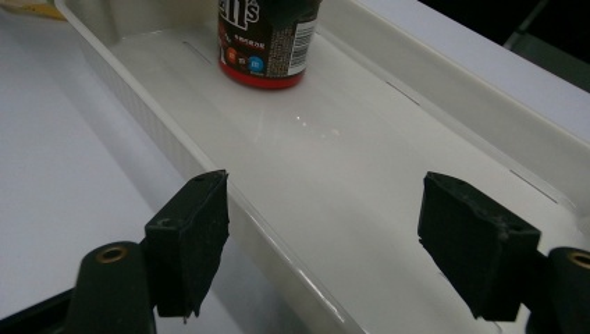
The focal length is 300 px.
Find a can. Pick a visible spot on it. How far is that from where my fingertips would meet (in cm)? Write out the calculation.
Where the fingertips would meet: at (318, 184), depth ≈ 11.2 cm
Can: at (269, 42), depth ≈ 18.6 cm
Ahead = object depth − fingertip depth = 18.6 − 11.2 = 7.4 cm
Right of the fingertips ≈ -2.4 cm
Down from the fingertips ≈ -8.3 cm
Straight-line distance = √(ahead² + right² + down²) = √(7.4² + (-2.4)² + (-8.3)²) = 11.4 cm
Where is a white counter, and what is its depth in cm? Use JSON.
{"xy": [63, 160], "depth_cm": 15.2}
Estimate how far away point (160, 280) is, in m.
0.065
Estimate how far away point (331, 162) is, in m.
0.186
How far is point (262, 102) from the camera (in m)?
0.207
